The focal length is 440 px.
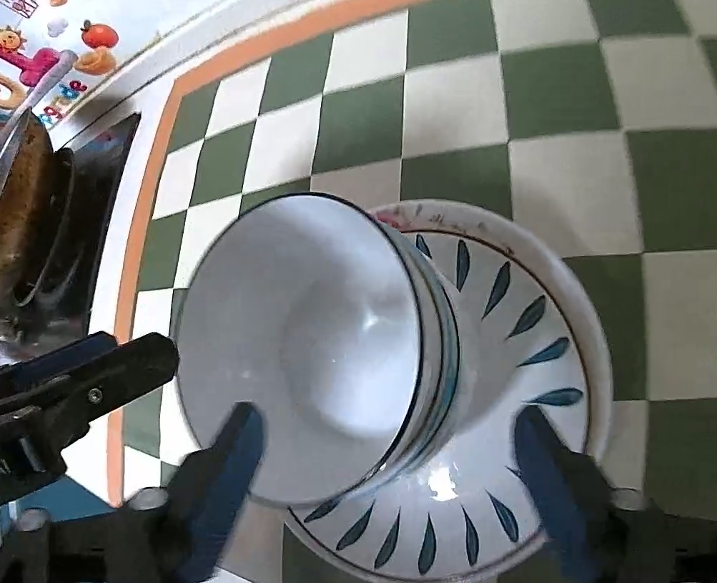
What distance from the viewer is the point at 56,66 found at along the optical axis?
19.68 inches

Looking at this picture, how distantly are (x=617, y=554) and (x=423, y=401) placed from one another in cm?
7.9

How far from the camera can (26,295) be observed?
1.591ft

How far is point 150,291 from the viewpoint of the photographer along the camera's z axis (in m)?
0.411

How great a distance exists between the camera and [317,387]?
0.611 feet

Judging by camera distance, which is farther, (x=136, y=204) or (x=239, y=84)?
(x=136, y=204)

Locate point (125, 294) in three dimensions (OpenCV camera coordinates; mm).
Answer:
(-254, 3, 435)

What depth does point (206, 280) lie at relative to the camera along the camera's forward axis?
0.582ft

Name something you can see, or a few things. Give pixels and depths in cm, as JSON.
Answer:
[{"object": "bowls", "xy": [319, 347], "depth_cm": 18.3}, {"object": "brown pan", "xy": [26, 211], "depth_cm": 41.1}]

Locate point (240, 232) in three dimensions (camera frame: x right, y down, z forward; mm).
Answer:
(-48, -24, 173)

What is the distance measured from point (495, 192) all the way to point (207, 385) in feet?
0.637

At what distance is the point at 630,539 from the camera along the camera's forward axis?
0.057 m

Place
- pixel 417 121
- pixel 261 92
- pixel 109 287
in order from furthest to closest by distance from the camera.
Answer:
pixel 109 287 > pixel 261 92 > pixel 417 121

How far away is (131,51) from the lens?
1.629 feet

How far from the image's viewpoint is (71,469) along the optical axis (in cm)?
44.7

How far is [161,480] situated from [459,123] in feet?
1.261

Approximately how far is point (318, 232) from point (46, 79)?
68.9 cm

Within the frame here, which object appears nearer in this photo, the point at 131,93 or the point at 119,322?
the point at 119,322
